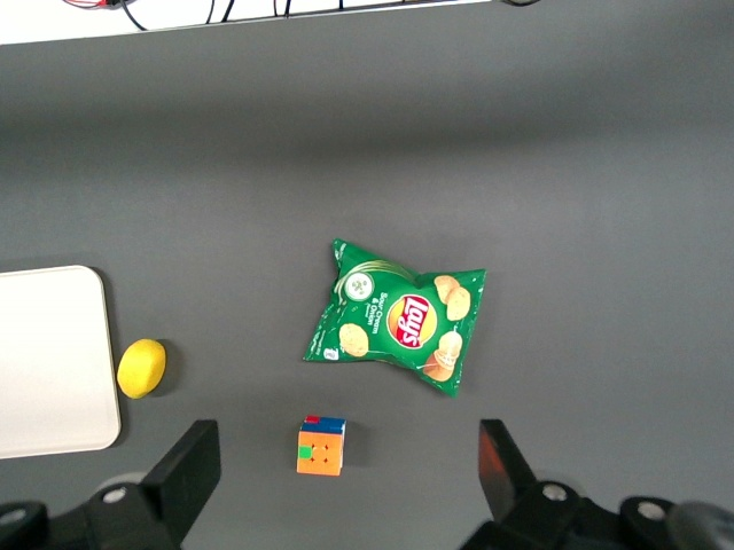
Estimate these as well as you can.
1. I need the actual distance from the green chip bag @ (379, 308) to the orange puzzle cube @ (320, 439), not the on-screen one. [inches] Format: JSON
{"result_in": 7.1}
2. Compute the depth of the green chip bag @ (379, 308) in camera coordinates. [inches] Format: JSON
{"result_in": 21.6}
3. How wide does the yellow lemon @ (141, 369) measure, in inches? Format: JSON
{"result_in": 2.1}
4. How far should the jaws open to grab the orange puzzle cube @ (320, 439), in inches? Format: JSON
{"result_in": 2.1}
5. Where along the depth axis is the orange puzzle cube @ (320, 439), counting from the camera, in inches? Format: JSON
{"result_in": 22.3}
